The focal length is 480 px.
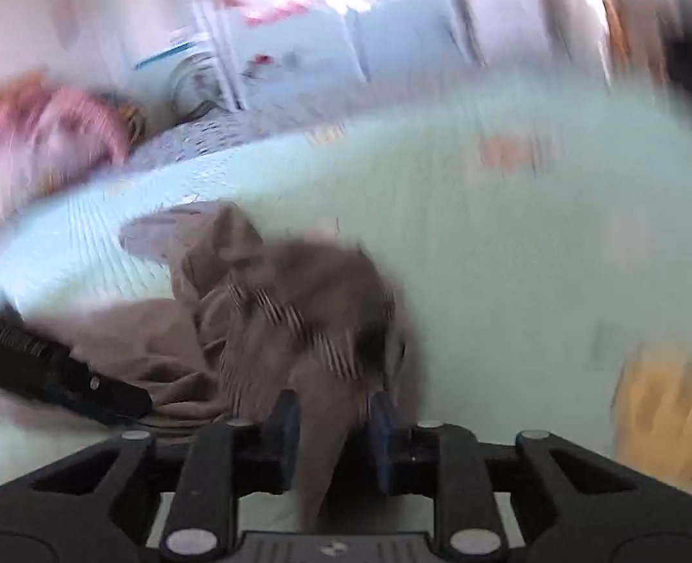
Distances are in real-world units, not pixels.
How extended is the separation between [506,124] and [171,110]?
2502 mm

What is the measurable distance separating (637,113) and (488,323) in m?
0.52

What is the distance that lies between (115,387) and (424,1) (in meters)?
2.52

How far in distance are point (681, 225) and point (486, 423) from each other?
0.27 m

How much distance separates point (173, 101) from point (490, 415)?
2891 mm

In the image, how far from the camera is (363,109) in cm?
111.6

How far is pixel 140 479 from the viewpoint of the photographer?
7.6 cm

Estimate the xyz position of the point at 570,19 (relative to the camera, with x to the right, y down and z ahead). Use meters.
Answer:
(1.467, -1.713, 2.571)

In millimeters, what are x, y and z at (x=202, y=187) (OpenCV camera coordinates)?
(-272, -179, 877)

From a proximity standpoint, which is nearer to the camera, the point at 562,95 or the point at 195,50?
the point at 562,95

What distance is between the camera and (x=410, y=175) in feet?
2.03

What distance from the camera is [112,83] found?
8.364 ft

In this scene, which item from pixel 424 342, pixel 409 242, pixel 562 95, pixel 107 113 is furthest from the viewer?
pixel 107 113

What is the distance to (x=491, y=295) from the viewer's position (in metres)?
0.35

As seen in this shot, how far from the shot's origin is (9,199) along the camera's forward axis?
1169 millimetres

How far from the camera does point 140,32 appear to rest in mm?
2436

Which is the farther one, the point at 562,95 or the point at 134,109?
the point at 134,109

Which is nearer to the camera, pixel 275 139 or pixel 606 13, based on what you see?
pixel 275 139

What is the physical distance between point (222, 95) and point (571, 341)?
2.71m

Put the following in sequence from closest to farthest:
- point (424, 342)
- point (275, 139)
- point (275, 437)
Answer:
1. point (275, 437)
2. point (424, 342)
3. point (275, 139)

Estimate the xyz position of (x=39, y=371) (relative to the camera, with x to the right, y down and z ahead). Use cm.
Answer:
(-14.7, 4.3, 19.6)

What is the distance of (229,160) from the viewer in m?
1.01

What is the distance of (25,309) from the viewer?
0.61 meters
